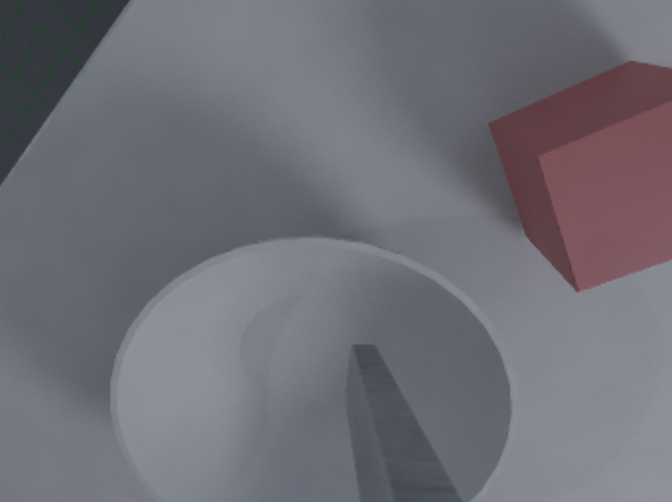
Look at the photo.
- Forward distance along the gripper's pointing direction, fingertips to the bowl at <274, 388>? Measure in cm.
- 14.8 centimeters
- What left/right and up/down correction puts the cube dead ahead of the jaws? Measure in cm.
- 13.7 centimeters to the right, then 1.2 centimeters up
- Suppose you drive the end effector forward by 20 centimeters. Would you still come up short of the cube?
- no
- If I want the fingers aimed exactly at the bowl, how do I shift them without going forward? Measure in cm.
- 2.5 centimeters to the right, then 12.3 centimeters down
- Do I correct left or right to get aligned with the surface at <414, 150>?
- right
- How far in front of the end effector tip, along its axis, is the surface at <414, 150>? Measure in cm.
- 15.2 centimeters
